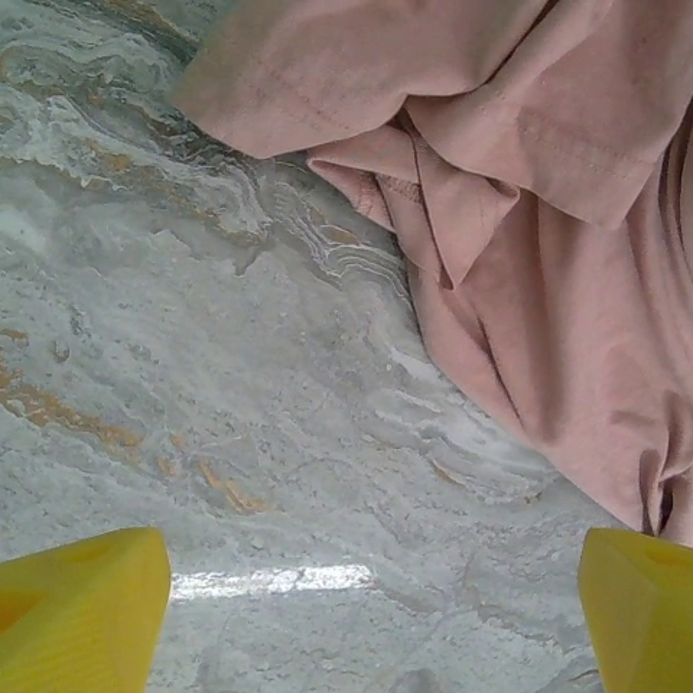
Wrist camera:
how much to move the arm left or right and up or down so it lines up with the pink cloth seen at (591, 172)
7.6 centimetres to the right, 4.2 centimetres up
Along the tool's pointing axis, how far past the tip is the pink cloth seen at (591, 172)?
13.6 centimetres
